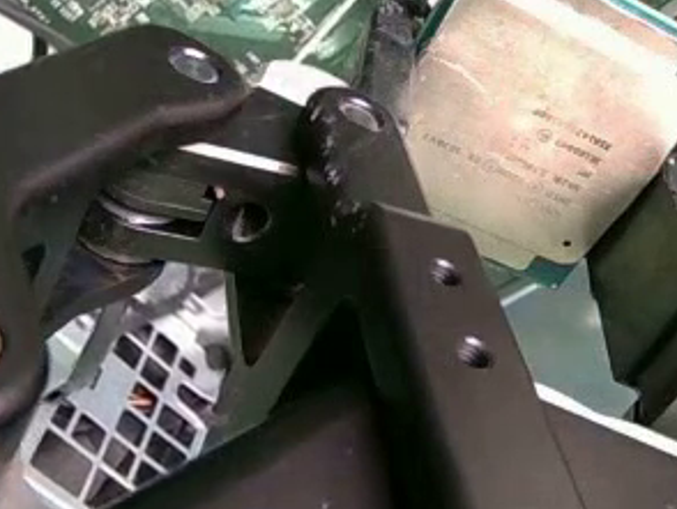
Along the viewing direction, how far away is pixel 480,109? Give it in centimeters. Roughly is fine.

It's about 14 centimeters away.

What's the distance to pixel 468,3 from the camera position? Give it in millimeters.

The depth is 135 millimeters.

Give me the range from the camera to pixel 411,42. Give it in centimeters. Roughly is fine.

I'd say 15 centimeters.

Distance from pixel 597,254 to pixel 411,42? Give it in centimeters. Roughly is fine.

That's roughly 5 centimeters.

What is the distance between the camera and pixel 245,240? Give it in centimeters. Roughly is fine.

Close to 12 centimeters.

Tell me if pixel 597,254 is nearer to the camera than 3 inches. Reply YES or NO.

NO

